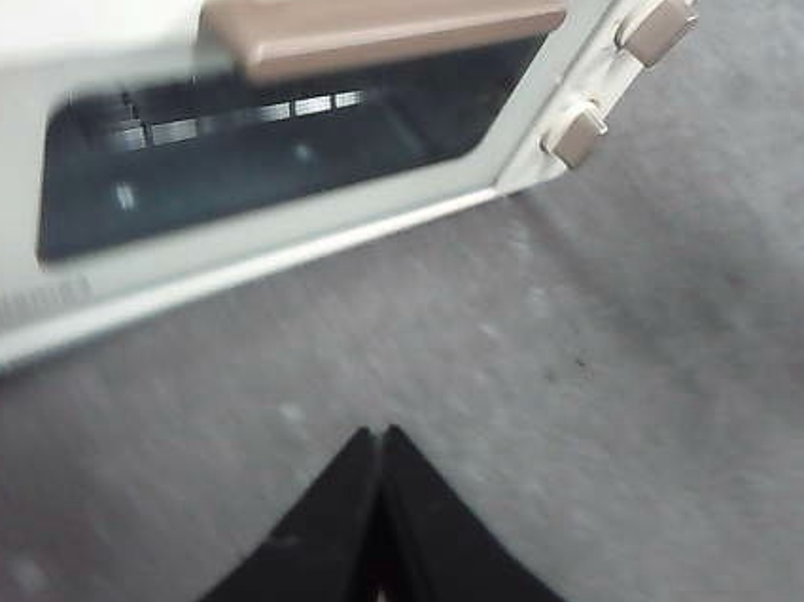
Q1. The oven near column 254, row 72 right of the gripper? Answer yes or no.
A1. no

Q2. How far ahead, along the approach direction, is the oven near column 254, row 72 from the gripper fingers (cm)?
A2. Still 14.1 cm.

